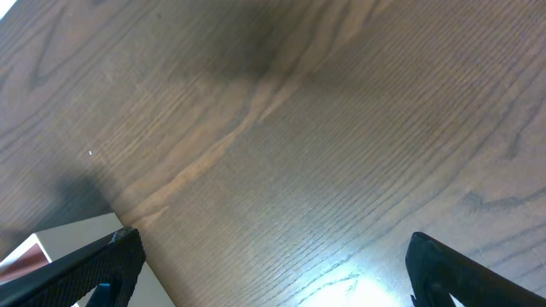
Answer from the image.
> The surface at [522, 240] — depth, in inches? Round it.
10 in.
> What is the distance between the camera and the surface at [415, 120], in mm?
262 mm.
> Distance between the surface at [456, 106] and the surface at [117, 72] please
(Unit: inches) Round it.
15 in.
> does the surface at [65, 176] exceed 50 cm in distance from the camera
No.
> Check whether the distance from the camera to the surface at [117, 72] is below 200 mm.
No.
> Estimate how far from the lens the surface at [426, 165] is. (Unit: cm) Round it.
26 cm.
